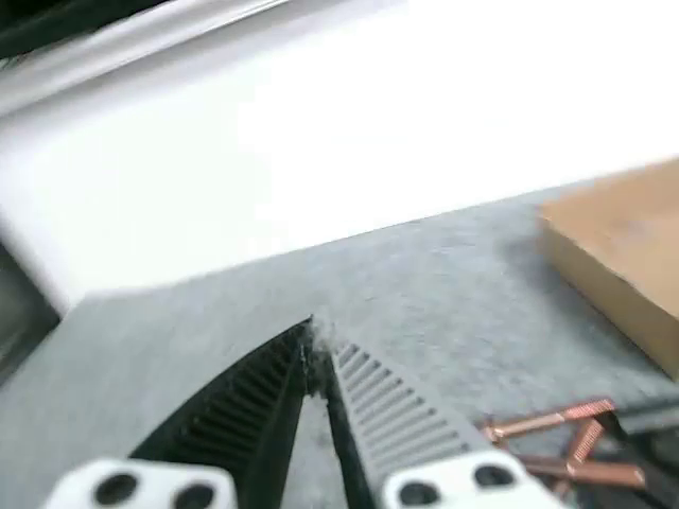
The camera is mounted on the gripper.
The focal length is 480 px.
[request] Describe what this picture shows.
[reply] A gripper with ribbed fingers, one black and one grey, is over a mottled grey surface, with copper-coloured bolts at the lower right, part of a cardboard box at the right edge and a bright white area behind.
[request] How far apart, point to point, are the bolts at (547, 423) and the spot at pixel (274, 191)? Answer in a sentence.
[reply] distance from the bolts at (547, 423) to the spot at pixel (274, 191) is roughly 36.2cm
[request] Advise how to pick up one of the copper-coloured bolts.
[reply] Open the fingers, line them up across the shaft of a bolt that isn't pinned under another, and grip it firmly around the middle before lifting.
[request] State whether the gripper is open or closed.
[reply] The gripper is closed, with its fingertips touching.
